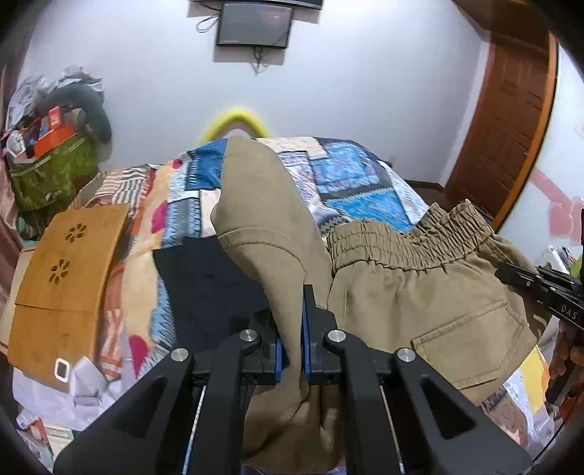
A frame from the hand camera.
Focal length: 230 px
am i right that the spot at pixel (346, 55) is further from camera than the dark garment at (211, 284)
Yes.

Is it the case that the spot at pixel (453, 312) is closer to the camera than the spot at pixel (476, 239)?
Yes.

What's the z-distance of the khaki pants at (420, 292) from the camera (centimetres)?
16.1 centimeters.

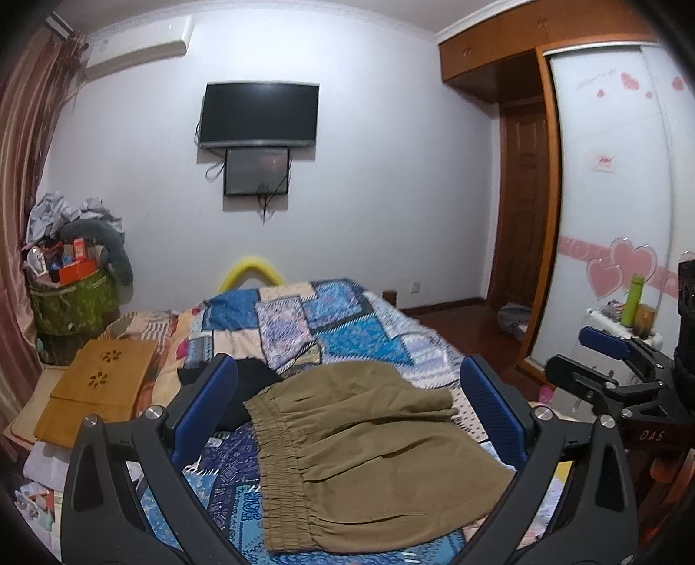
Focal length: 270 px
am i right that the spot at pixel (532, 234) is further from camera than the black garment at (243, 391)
Yes.

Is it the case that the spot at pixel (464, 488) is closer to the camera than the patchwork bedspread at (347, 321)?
Yes.

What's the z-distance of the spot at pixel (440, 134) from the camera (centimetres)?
188.8 centimeters.

